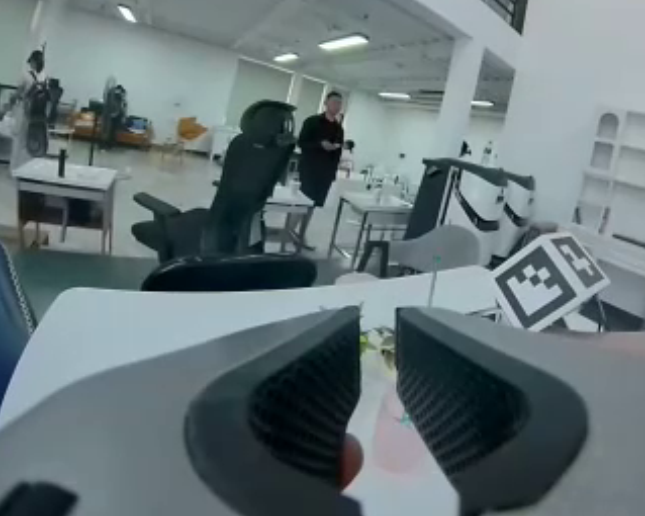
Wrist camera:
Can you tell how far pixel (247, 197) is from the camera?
126.8 centimetres
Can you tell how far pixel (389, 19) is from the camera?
272.1 centimetres
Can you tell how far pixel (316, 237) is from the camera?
351.3 centimetres
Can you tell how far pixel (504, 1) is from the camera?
238.7 centimetres
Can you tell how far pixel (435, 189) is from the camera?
231.8 centimetres
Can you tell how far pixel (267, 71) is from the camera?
471.3 centimetres
